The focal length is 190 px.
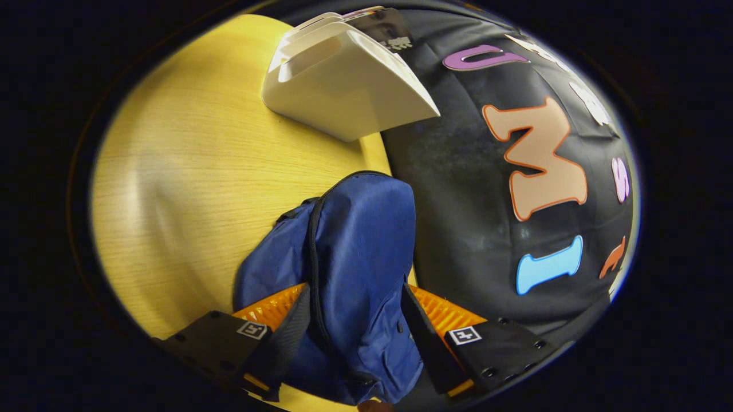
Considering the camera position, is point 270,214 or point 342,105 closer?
point 270,214

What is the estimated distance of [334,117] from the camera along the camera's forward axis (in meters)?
0.247

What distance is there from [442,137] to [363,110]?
0.284m

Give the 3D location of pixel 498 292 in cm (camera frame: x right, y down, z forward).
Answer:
(38.5, 27.0, 38.0)

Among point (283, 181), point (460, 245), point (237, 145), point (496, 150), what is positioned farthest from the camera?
point (460, 245)

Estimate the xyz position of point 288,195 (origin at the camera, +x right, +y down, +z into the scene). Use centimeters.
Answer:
(-8.9, -2.0, 19.7)

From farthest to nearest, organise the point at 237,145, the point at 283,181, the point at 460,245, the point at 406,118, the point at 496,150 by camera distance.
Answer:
the point at 460,245, the point at 496,150, the point at 406,118, the point at 283,181, the point at 237,145

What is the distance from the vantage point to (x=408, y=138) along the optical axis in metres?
0.494

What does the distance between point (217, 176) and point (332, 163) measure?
194 mm

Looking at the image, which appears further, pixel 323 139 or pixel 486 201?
pixel 486 201

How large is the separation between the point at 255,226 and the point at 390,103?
0.254 m

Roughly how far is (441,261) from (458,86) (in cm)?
57.8

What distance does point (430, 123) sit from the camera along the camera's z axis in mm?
439

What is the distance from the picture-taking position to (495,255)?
38.4 cm

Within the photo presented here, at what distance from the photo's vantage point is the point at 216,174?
0.397 ft

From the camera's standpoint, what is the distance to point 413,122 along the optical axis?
472 millimetres

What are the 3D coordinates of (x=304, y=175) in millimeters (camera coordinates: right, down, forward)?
(-81, -53, 228)

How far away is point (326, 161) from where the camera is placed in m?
0.276

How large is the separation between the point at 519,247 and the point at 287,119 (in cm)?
58.1

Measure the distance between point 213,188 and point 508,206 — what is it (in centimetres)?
53.5

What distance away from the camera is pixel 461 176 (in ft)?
1.375

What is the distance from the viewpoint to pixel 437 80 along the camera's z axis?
0.380m
